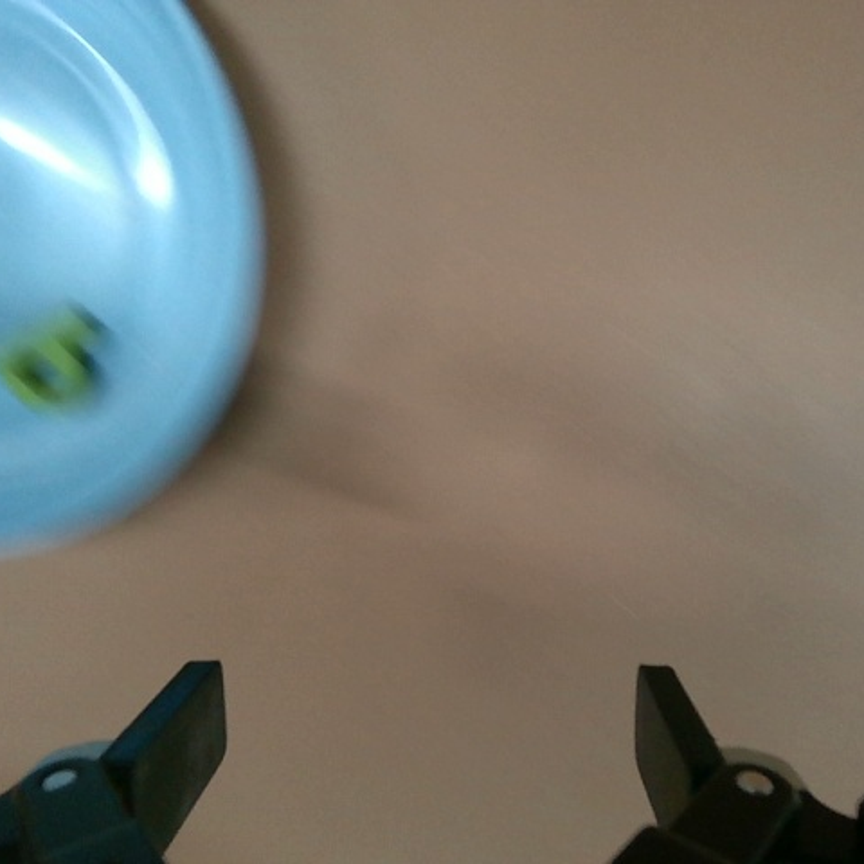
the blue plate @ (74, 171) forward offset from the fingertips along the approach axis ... 6 centimeters.
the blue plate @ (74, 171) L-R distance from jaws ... Left 11 centimeters.
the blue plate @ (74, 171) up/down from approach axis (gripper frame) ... Up 14 centimeters.
